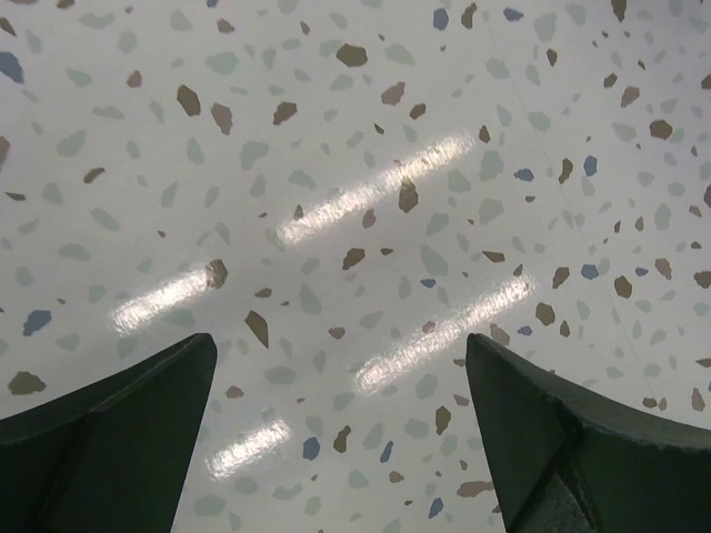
The scene depth at point x=374, y=486 is 306 mm.
In this image, the depth of point x=428, y=46 is roughly 305 mm.
Point x=289, y=450 appears at a camera distance of 294 mm.
